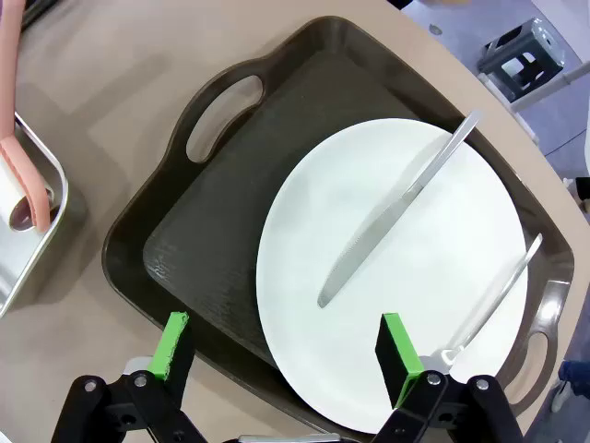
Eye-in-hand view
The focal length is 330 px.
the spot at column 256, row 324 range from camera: 236 millimeters
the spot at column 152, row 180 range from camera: 218 millimeters
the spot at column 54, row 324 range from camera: 203 millimeters
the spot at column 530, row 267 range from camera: 297 millimeters
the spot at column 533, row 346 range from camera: 290 millimeters
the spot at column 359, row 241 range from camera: 248 millimeters
